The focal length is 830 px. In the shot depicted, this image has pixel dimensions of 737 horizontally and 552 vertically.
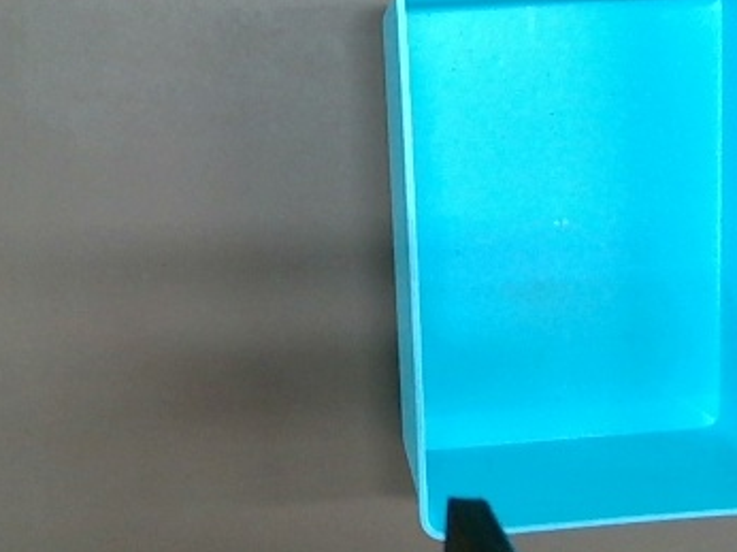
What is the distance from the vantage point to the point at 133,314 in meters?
0.54

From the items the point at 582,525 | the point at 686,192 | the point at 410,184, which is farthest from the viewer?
the point at 686,192

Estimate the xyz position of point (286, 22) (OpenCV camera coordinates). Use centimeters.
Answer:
(-5.3, -16.2, 51.5)

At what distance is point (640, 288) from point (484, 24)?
0.676 ft

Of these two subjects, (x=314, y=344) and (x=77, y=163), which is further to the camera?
(x=314, y=344)

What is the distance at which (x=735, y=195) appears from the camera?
563 mm

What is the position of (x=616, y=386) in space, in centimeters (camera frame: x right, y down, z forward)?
(16.7, 7.4, 59.3)

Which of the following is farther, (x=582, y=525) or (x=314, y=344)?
(x=314, y=344)

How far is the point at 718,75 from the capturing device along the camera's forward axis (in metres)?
0.56

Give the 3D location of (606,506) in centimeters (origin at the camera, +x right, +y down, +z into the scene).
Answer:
(13.7, 13.4, 51.4)

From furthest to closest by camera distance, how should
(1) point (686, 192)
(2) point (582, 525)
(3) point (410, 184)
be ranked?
(1) point (686, 192), (2) point (582, 525), (3) point (410, 184)

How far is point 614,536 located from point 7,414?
1.411 feet

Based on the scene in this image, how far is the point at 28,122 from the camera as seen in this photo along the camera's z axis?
503 millimetres

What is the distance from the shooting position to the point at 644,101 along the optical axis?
55.6cm

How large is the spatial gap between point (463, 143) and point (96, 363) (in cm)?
28.3

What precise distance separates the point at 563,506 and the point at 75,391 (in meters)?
0.32

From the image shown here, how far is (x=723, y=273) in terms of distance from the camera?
585 millimetres

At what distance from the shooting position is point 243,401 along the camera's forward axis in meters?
0.56

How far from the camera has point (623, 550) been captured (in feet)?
2.03

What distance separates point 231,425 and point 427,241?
18.1 centimetres

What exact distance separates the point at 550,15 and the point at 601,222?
0.459ft

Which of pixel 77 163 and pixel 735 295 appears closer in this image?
pixel 77 163

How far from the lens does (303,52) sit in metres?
0.52
